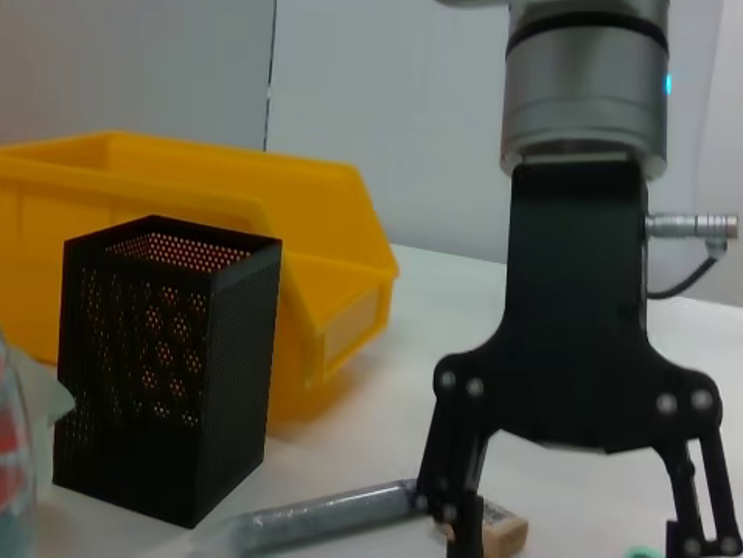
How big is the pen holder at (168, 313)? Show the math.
True size ≈ 13.2 cm
Opposite edges: (148, 514), (176, 220)
Size in pixels = √((176 - 148)² + (514 - 220)²) = 295 px
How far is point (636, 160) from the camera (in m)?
0.297
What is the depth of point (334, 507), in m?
0.390
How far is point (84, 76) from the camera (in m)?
0.683
